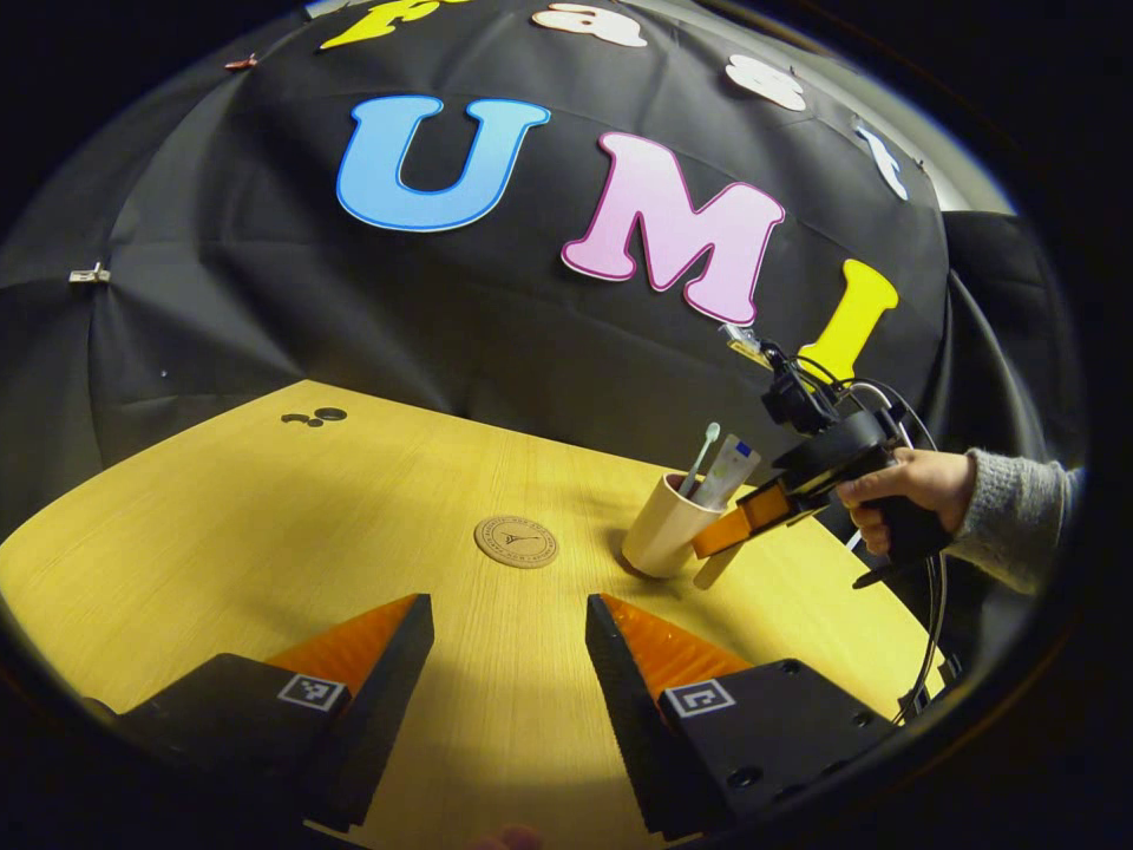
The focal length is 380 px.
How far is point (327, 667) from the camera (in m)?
0.084
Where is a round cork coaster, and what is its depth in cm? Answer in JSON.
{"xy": [516, 542], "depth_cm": 37.4}
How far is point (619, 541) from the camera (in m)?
0.424
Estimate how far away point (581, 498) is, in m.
0.507
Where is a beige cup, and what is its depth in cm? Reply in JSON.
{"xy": [666, 540], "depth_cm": 33.8}
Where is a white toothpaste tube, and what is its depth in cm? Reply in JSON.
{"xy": [731, 466], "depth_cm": 31.6}
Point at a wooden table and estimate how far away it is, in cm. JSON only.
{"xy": [235, 531], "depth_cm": 25.8}
